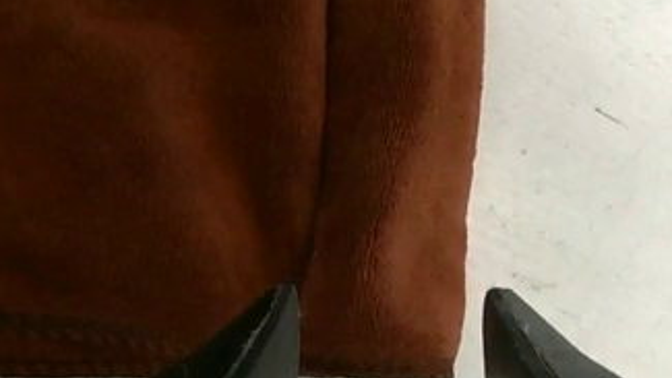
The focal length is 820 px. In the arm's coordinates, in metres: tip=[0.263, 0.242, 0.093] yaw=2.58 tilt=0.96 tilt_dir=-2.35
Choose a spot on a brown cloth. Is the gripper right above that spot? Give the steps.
Brown cloth: at (60, 93)
Going straight down, the gripper lands at: (329, 294)
Error right in the picture ≈ -0.063 m
Error up in the picture ≈ 0.048 m
Picture right, in the arm's axes = (cos(yaw), sin(yaw)) = (cos(2.58), sin(2.58)) = (-0.846, 0.533)
Picture up, in the arm's axes = (-sin(yaw), cos(yaw)) = (-0.533, -0.846)
Move = error right × picture right + error up × picture up = -0.063 × (-0.846, 0.533) + 0.048 × (-0.533, -0.846) = (0.028, -0.074) m
Goal = tip + move = (0.263, 0.242) + (0.028, -0.074) = (0.291, 0.168) m
Length of the move = √(0.028² + (-0.074)²) = 0.079 m
Lined up (within 0.02 m)? 0.079 ≥ 0.02, so no
